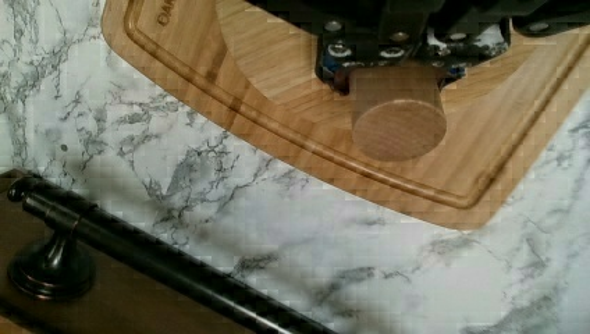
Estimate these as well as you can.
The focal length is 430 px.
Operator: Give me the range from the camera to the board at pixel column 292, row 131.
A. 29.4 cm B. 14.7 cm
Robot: A. 29.4 cm
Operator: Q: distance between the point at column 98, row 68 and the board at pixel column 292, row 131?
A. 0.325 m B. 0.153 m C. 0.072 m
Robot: B. 0.153 m
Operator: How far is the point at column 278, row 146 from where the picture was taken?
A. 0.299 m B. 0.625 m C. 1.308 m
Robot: A. 0.299 m
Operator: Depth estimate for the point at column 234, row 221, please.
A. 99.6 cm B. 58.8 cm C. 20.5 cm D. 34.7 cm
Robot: D. 34.7 cm
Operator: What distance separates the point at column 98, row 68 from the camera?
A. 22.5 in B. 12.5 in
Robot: B. 12.5 in
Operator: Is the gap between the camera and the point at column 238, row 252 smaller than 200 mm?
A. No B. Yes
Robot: A. No
